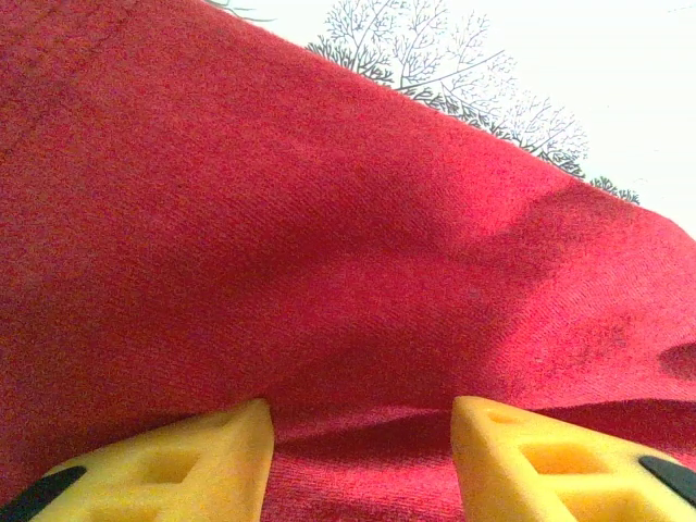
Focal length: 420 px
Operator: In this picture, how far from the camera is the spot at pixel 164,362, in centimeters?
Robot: Somewhere near 7.7 centimeters.
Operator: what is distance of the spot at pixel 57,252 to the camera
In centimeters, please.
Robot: Roughly 7.1 centimeters from the viewpoint.
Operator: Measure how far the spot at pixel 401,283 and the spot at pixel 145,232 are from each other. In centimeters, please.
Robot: 5.3 centimeters
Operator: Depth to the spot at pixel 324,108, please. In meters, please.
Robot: It's about 0.090 meters away.
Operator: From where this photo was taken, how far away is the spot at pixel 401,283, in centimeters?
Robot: About 9.4 centimeters.
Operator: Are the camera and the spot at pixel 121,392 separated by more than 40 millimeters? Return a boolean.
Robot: true
